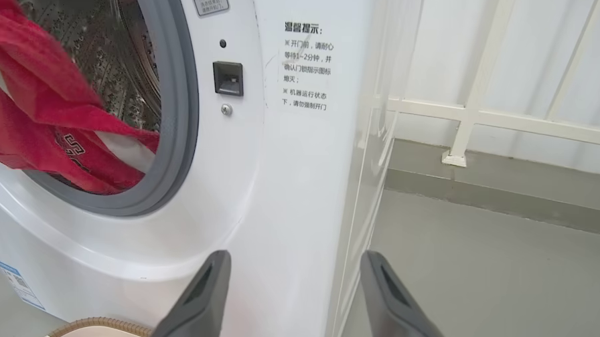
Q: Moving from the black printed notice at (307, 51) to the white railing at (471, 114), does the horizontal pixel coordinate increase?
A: yes
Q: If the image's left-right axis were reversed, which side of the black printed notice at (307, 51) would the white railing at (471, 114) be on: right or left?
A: left
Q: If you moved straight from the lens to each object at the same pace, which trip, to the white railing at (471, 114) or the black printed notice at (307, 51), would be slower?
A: the white railing
